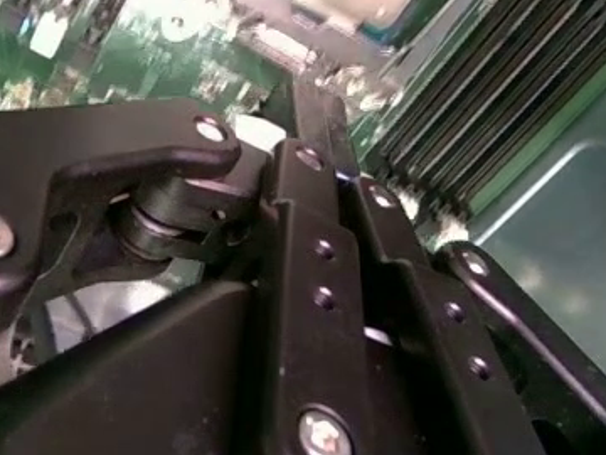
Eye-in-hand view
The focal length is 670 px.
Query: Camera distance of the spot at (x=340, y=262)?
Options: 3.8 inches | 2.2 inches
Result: 3.8 inches
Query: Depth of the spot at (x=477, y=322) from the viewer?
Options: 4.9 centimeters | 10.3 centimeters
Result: 10.3 centimeters
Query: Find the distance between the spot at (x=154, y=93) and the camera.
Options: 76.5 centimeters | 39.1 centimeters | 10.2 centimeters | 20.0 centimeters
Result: 20.0 centimeters
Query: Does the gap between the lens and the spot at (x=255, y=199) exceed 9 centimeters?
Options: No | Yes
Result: Yes
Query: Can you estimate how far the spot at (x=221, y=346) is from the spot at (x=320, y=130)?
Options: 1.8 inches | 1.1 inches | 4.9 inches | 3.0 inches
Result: 3.0 inches
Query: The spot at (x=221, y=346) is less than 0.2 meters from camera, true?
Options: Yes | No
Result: Yes
